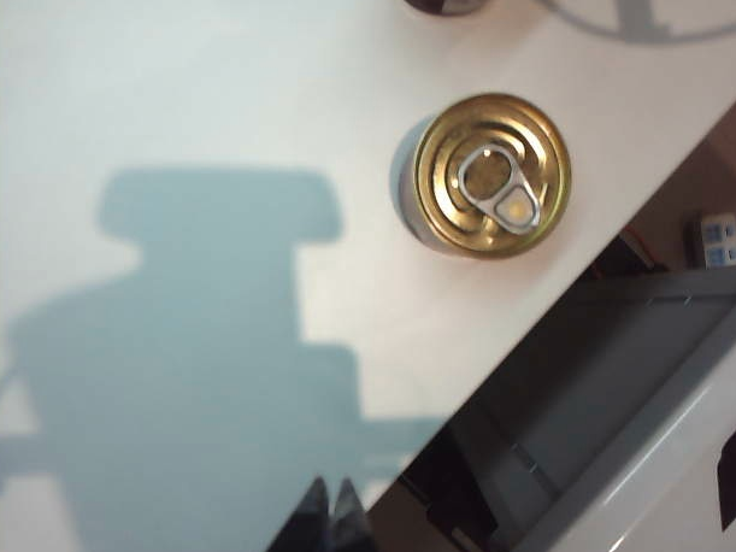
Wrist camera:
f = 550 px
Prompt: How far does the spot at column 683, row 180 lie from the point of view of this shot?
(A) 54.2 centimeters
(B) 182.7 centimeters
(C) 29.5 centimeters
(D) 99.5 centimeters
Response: D

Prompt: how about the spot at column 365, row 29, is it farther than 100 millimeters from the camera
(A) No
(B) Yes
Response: B

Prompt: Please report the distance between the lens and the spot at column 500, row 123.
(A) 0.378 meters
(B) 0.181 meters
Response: B

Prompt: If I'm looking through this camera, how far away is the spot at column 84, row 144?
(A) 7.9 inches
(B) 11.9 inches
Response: A

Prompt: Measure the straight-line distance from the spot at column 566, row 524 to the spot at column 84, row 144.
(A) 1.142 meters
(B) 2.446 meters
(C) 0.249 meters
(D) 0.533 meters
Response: C

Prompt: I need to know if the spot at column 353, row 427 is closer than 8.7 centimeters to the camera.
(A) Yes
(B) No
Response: B

